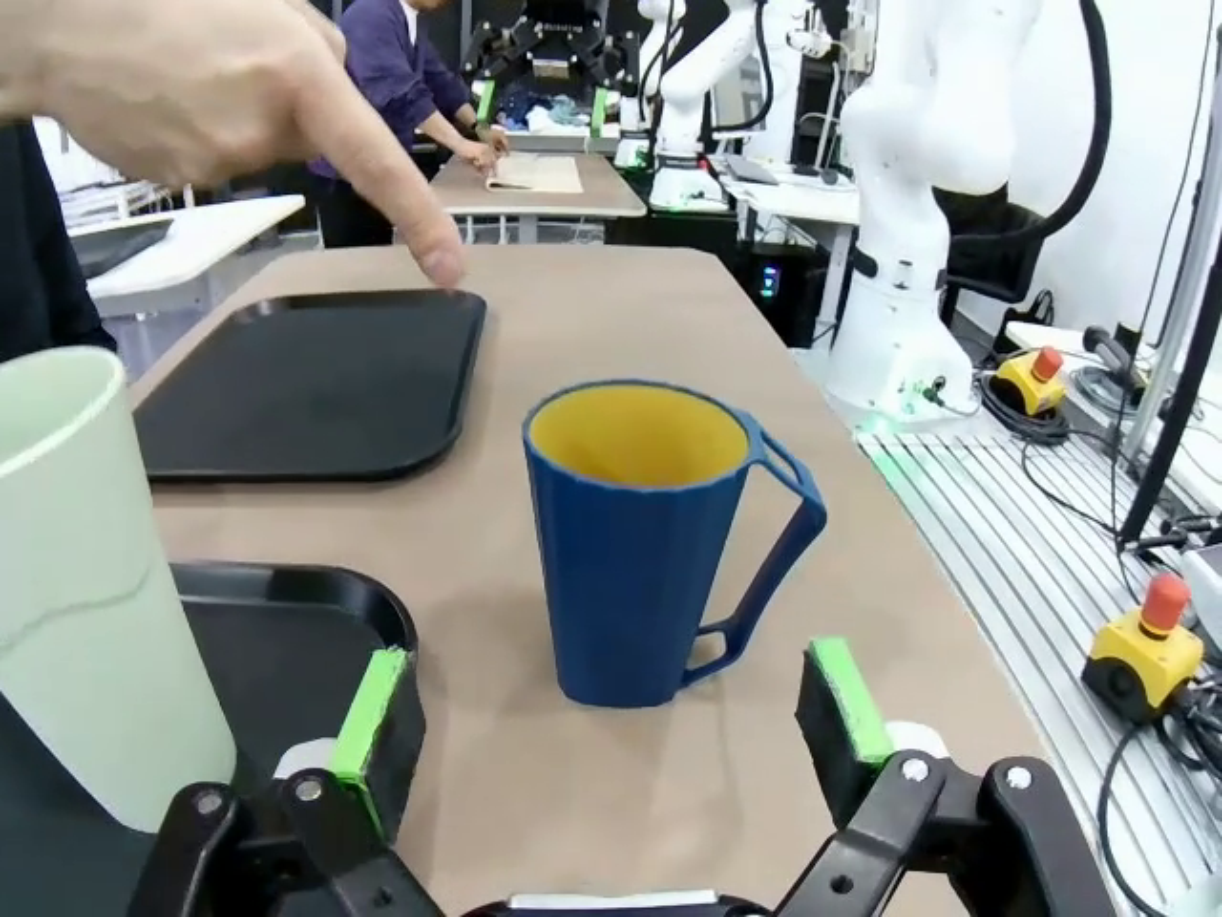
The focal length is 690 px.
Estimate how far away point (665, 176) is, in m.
1.789
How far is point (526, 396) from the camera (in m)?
0.510
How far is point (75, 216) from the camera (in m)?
2.759
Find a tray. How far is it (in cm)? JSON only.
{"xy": [333, 386], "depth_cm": 50.8}
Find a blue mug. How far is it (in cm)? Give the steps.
Location: (646, 581)
Edges: (541, 555), (825, 516)
Size in pixels = sqrt((825 - 541)^2 + (555 - 516)^2) = 287 px
Physical size: about 10.2 cm
Distance = focal length * physical size / size in pixels = 690 * 10.2 / 287 = 24.5 cm
